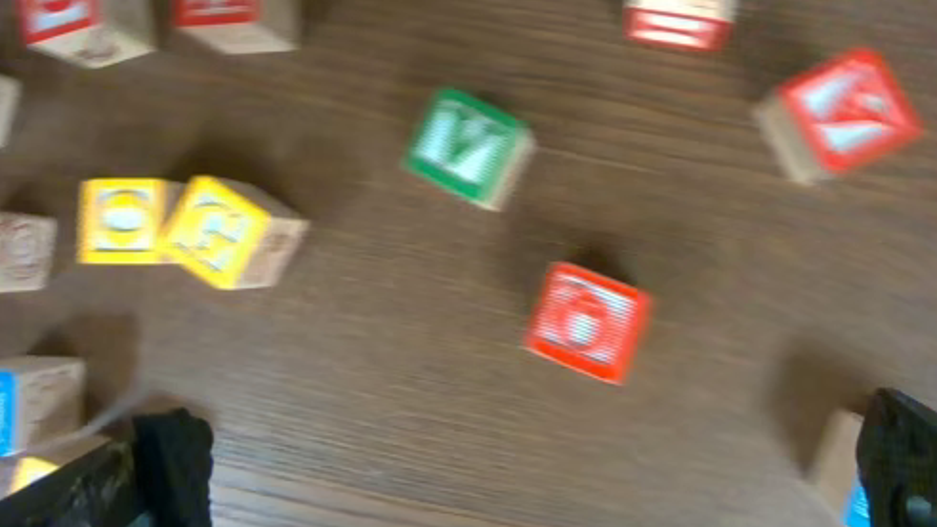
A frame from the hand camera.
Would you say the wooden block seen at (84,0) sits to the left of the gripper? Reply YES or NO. YES.
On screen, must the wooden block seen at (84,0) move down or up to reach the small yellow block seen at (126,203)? Down.
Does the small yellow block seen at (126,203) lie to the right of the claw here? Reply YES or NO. NO.
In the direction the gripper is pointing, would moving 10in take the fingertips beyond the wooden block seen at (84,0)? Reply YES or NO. YES.
